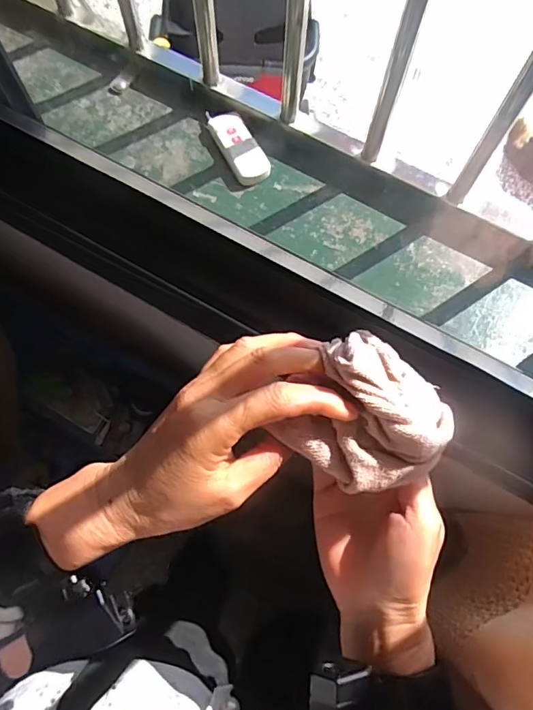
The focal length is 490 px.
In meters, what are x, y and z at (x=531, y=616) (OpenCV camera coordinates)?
(0.182, 0.180, 0.334)

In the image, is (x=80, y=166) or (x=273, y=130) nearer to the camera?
(x=80, y=166)

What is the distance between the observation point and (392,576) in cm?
28.7

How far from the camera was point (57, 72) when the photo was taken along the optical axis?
68.1cm

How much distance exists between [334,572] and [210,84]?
584 millimetres

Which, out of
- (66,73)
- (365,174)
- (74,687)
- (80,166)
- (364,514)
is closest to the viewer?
(364,514)

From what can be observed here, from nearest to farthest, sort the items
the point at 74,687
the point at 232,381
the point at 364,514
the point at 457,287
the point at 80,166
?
the point at 232,381, the point at 364,514, the point at 74,687, the point at 80,166, the point at 457,287

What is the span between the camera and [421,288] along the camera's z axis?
525 mm

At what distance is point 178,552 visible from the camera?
4.328 ft

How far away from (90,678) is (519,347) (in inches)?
19.47

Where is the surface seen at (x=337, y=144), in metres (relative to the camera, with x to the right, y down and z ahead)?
(0.084, -0.251, 0.578)

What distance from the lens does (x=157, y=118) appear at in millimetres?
630

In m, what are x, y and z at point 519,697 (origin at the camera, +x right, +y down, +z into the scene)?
(0.146, 0.198, 0.280)

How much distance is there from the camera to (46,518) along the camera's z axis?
263 millimetres

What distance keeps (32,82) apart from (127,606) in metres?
0.690

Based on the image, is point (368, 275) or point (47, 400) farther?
point (47, 400)

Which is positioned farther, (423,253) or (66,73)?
(66,73)

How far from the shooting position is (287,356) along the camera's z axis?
25.8 centimetres

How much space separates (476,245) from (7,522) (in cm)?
51.7

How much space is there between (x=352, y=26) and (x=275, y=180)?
1.137ft

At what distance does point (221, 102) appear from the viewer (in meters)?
0.613

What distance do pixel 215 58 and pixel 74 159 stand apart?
247 millimetres

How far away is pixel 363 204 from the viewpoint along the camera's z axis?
570mm
